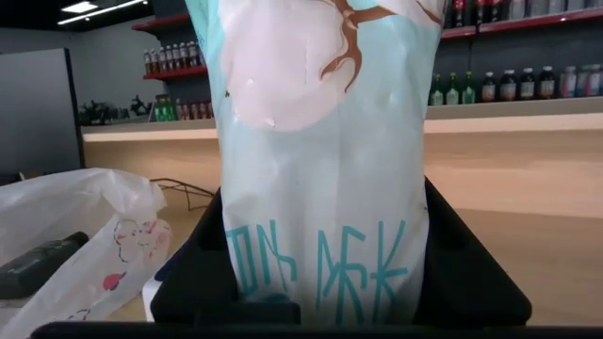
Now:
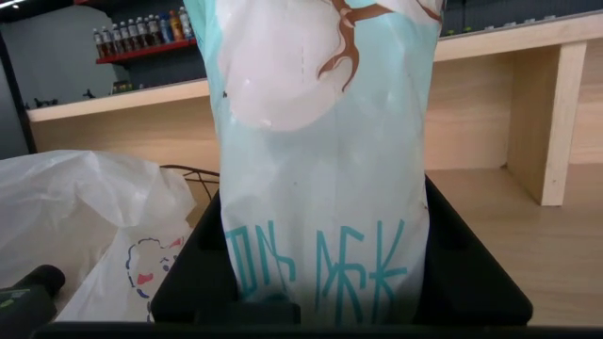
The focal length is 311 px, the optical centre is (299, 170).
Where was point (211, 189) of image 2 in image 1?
[192, 199]
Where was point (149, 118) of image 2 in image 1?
[160, 142]
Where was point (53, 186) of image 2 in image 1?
[88, 188]
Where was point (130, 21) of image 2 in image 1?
[174, 45]
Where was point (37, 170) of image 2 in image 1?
[82, 178]
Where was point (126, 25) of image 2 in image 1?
[171, 49]
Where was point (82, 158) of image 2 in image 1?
[106, 173]
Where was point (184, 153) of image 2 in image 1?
[181, 169]
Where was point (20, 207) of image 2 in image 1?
[71, 197]
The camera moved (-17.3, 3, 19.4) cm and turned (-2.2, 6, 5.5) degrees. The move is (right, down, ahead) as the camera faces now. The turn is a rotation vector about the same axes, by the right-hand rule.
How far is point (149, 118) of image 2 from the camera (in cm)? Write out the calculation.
Same point in image 1: (160, 142)
Lens distortion: small
With the camera's turn undone = (160, 142) rotated by (2.2, -6, -5.5) degrees = (115, 144)
Disparity in x = 115 − 149 = -34 px
Pixels from centre = 115 − 299 = -184 px
Depth = (focal length × move right − pixels from centre × move ahead) ÷ disparity = (311 × (-17.3) − (-184) × 19.4) ÷ (-34) = (-5380.3 − (-3569.6)) ÷ (-34) = -1810.7 ÷ (-34) = 53.3 cm
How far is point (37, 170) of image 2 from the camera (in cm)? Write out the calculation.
Same point in image 1: (82, 178)
Lens distortion: small
With the camera's turn undone = (82, 178) rotated by (2.2, -6, -5.5) degrees = (31, 190)
Disparity in y = 190 − 170 = 20 px
Pixels from centre = 190 − 170 = 20 px
Depth = (focal length × move down − pixels from centre × move ahead) ÷ disparity = (311 × 3 − 20 × 19.4) ÷ 20 = (933 − 388) ÷ 20 = 545 ÷ 20 = 27.2 cm
